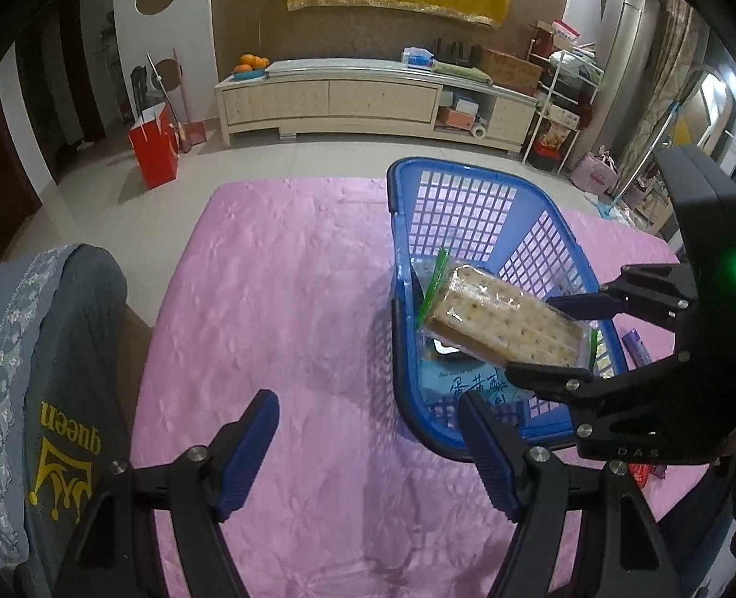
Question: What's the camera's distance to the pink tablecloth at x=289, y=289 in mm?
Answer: 323 mm, roughly.

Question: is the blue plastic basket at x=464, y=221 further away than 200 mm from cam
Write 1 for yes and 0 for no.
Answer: 1

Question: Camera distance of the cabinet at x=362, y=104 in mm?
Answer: Roughly 1276 mm.

